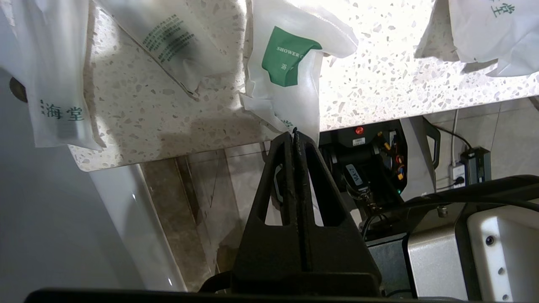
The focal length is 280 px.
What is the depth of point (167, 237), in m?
0.544
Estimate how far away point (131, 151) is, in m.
0.192
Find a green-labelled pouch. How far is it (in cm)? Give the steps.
Position in the image: (286, 75)
Edges: (279, 85), (298, 36)
Span in pixels = sqrt((298 - 279)^2 + (85 - 36)^2) = 53 px
Real span: about 2.6 cm
Depth = focal length * real span / span in pixels = 280 * 2.6 / 53 = 13.7 cm
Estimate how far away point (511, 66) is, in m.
0.162
